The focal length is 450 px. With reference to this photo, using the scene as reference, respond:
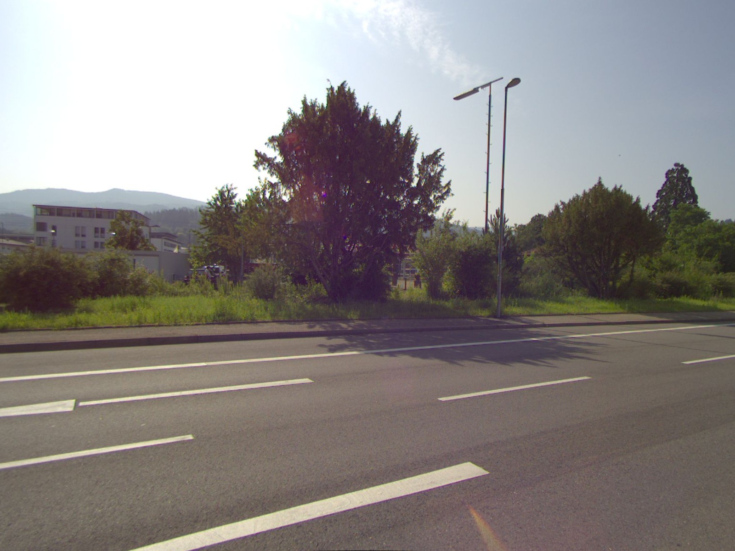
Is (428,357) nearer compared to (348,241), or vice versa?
(428,357)

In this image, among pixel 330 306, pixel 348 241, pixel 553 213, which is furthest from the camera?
pixel 553 213

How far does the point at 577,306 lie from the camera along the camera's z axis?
61.9 feet

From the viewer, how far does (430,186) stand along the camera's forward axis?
17.3 meters

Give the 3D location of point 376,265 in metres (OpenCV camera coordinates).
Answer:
(0.35, -0.37, 17.71)

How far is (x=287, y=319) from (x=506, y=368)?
6835 millimetres

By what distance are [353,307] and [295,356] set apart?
652 centimetres

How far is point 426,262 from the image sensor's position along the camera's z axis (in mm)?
20242

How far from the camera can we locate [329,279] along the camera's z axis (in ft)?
54.4

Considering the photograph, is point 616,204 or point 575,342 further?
point 616,204

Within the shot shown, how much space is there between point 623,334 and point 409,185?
8.71 metres

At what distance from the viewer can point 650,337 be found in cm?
1224

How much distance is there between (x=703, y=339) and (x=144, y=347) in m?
13.6

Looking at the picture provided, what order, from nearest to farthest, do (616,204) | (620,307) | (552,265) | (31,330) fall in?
(31,330) < (620,307) < (616,204) < (552,265)

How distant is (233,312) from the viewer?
41.4 ft

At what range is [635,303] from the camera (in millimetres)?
20818

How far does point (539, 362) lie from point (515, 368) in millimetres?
888

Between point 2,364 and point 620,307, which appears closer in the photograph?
point 2,364

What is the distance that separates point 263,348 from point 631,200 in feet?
69.1

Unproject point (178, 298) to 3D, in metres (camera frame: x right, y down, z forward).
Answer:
(-5.96, 0.68, 14.20)

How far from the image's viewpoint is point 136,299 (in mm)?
13289

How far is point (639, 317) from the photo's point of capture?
17436 mm

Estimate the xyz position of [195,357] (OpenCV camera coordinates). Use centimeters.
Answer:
(-311, 141, 813)
